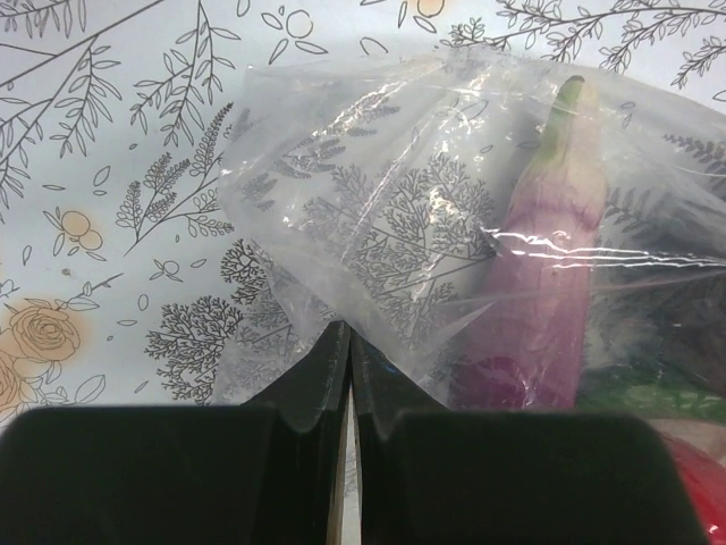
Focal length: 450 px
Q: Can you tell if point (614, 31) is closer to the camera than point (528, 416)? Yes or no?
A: no
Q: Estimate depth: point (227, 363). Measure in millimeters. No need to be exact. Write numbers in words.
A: one hundred eighty-eight millimetres
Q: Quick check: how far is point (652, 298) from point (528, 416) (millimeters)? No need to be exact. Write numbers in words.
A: one hundred seventy-six millimetres
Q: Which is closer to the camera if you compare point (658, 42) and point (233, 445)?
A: point (233, 445)
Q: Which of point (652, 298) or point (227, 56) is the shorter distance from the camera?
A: point (227, 56)
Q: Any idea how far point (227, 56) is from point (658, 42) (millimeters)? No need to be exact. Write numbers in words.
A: one hundred thirty-nine millimetres
